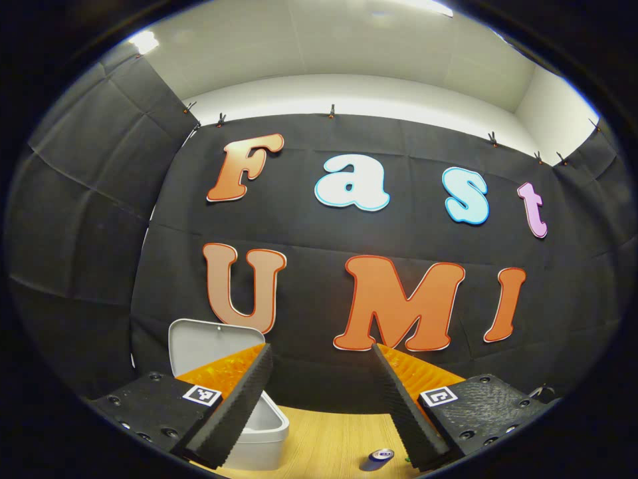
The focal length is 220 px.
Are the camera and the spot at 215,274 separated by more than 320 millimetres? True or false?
true
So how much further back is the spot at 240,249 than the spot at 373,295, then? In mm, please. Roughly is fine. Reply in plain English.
The spot at 240,249 is farther from the camera than the spot at 373,295 by 106 millimetres.
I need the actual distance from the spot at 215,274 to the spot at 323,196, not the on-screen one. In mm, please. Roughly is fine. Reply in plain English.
In the real scene, the spot at 215,274 and the spot at 323,196 are separated by 469 millimetres, point to point.
